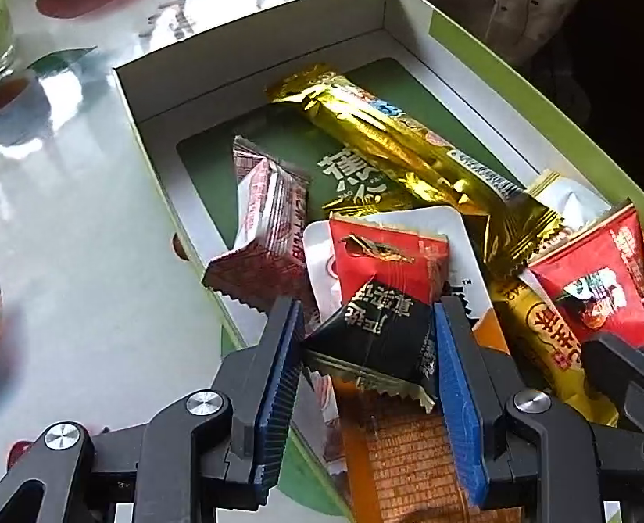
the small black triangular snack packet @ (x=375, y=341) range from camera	11 cm
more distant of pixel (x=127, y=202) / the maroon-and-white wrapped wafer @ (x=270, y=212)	Pixel (x=127, y=202)
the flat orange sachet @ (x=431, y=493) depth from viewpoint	11 cm
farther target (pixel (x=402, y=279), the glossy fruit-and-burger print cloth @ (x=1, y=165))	The glossy fruit-and-burger print cloth @ (x=1, y=165)
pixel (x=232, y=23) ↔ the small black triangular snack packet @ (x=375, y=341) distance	16 cm
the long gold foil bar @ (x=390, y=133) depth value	17 cm
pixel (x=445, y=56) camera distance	21 cm
